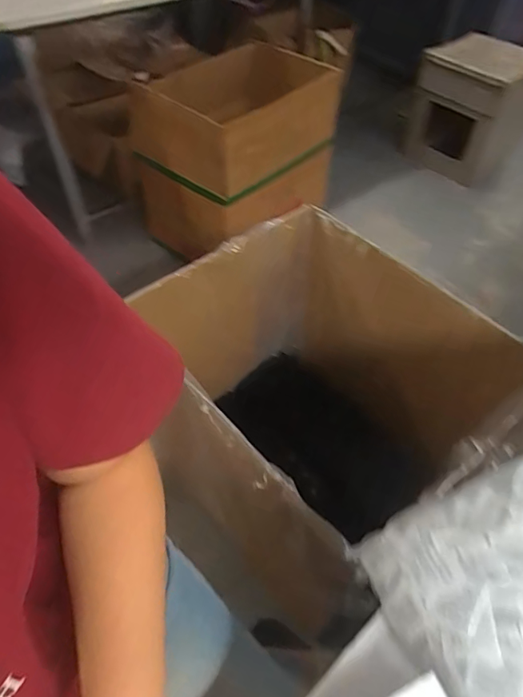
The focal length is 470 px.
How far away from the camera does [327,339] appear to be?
1.157m

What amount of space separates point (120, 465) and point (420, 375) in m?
0.906

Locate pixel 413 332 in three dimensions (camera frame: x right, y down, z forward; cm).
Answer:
(33.5, -3.5, 102.2)

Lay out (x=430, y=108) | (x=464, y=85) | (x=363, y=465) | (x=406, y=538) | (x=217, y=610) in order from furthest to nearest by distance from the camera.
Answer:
(x=430, y=108) → (x=464, y=85) → (x=363, y=465) → (x=217, y=610) → (x=406, y=538)

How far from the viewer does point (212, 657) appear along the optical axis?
44.1 cm

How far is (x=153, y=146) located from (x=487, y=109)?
4.611ft

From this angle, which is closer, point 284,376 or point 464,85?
point 284,376

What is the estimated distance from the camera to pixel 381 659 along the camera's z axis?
387 mm

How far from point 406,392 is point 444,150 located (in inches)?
65.64

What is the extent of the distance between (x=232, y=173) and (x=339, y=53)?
1.262 m

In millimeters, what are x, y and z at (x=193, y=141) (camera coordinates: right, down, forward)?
(-196, -596, 1338)

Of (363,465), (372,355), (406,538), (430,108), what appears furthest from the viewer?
(430,108)

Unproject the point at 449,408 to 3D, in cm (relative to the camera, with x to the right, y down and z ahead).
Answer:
(43.8, 13.7, 108.5)

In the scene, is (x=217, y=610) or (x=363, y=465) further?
(x=363, y=465)

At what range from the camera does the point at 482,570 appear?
36.4cm

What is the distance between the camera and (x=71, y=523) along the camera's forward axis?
30.5cm

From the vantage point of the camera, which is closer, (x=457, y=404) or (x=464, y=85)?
(x=457, y=404)

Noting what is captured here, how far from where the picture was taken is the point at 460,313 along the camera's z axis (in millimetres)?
914

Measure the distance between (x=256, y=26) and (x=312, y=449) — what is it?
2.115 m

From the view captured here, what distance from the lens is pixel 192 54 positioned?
7.225 feet

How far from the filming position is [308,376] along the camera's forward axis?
50.02 inches

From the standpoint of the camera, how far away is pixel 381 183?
7.221 ft

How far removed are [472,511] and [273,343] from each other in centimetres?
82.5
